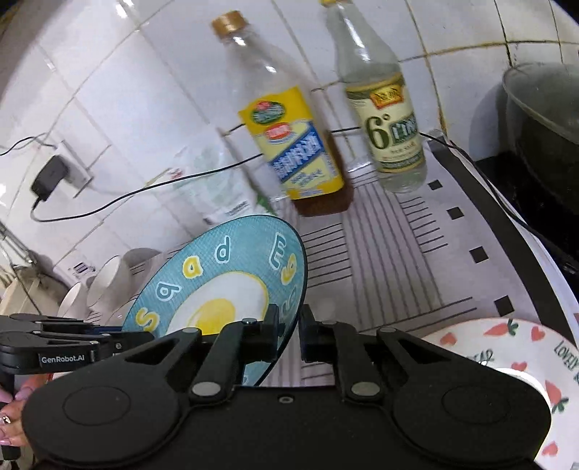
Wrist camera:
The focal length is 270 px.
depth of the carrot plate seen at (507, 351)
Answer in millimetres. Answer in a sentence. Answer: The carrot plate seen at (507, 351) has a depth from the camera of 126 millimetres.
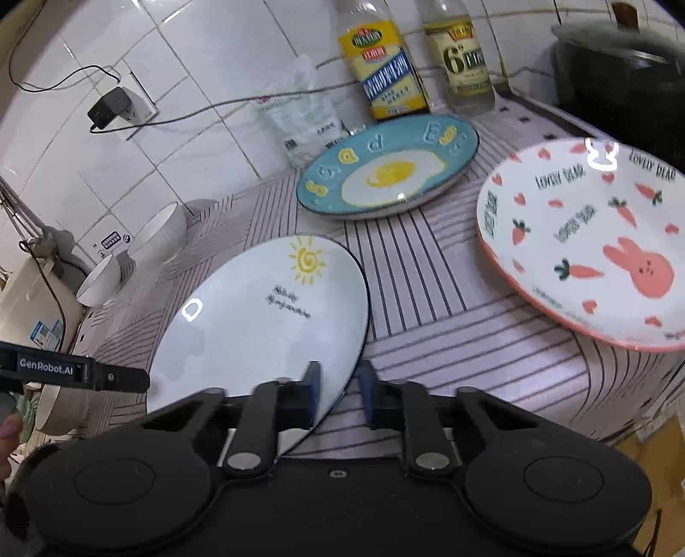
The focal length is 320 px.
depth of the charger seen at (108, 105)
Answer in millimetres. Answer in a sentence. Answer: The charger seen at (108, 105) has a depth from the camera of 304 millimetres.
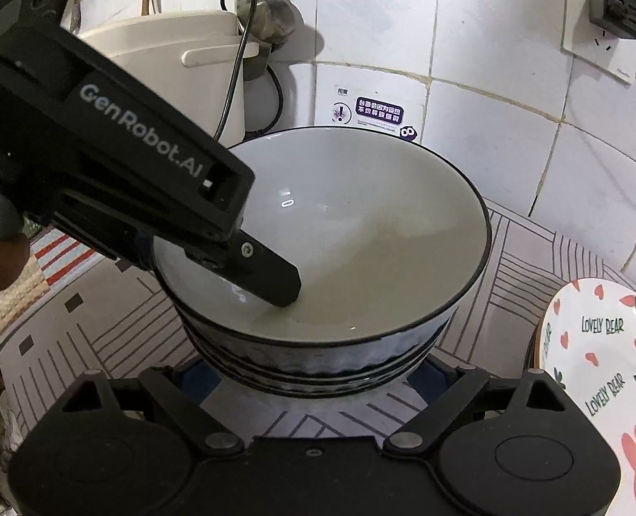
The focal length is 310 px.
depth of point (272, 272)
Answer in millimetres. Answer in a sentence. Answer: Point (272, 272) has a depth from the camera of 114 millimetres.
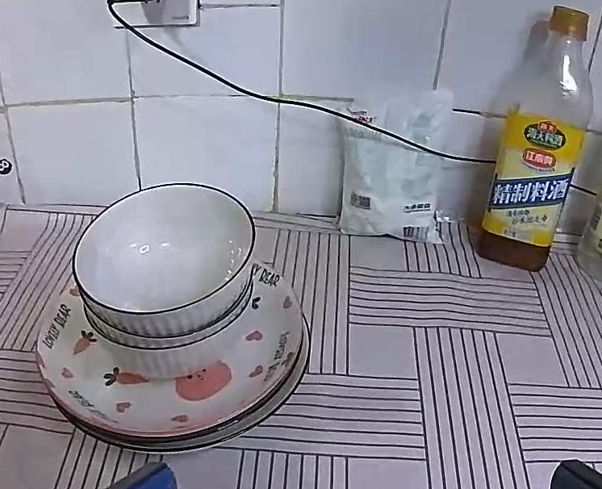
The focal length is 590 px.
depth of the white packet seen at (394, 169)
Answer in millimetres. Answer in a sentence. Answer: The white packet seen at (394, 169) has a depth from the camera of 560 millimetres.
